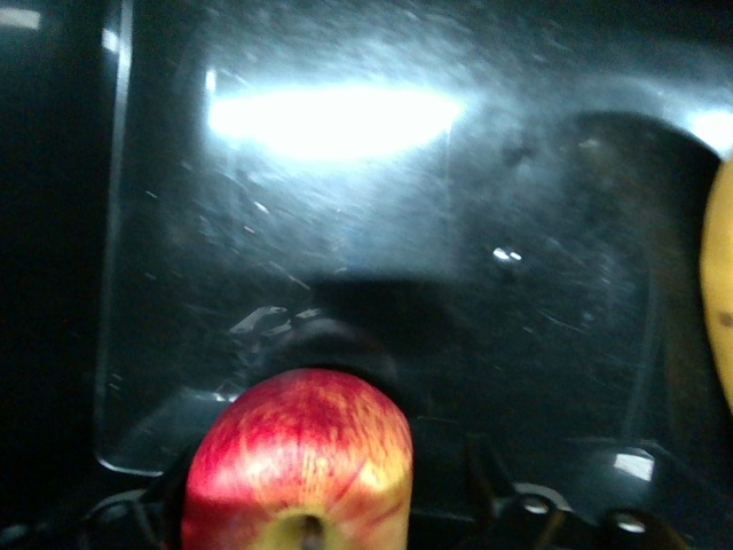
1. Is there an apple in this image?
Yes.
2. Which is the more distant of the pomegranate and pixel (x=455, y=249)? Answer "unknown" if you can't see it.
unknown
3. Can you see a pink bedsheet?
No.
